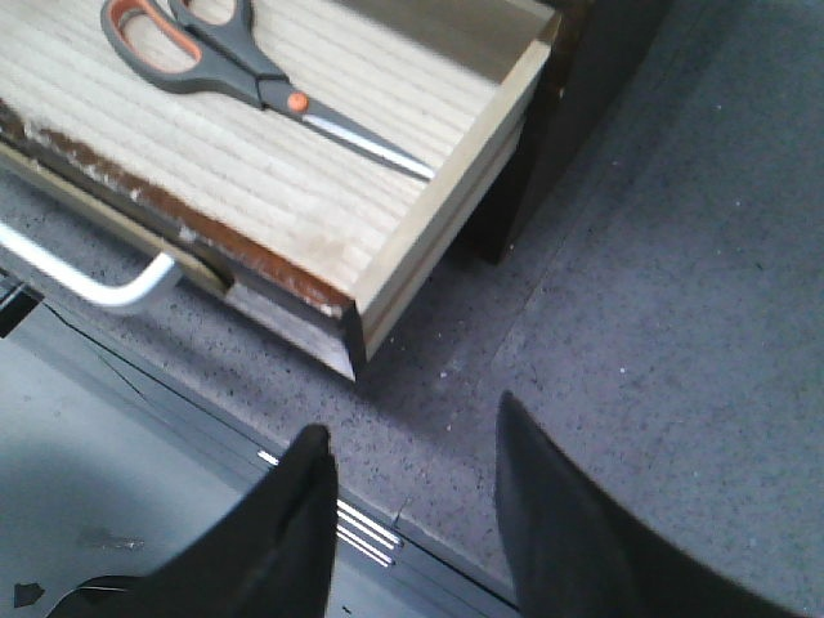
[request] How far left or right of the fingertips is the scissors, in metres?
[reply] left 0.092m
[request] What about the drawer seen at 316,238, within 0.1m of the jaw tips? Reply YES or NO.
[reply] NO
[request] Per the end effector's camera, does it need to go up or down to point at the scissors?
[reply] up
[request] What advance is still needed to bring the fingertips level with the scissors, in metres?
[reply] 0.238m
